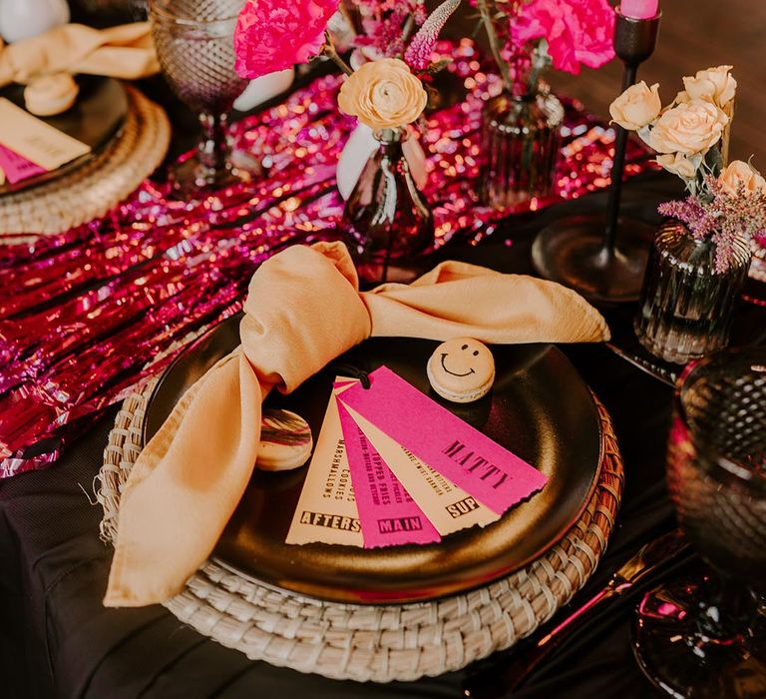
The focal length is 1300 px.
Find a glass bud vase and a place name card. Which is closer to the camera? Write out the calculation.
Glass bud vase: pixel (387, 215), depth ≈ 98.7 cm
Place name card: pixel (402, 470), depth ≈ 79.8 cm
Comparison: 79.8 < 98.7
Closer to the camera: place name card
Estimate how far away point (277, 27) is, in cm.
87.5
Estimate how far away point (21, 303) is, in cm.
99.9
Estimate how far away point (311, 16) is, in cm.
88.0
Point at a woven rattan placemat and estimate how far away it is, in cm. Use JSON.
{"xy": [376, 627], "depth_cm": 72.4}
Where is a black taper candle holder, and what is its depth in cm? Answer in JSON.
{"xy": [597, 235], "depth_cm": 104.8}
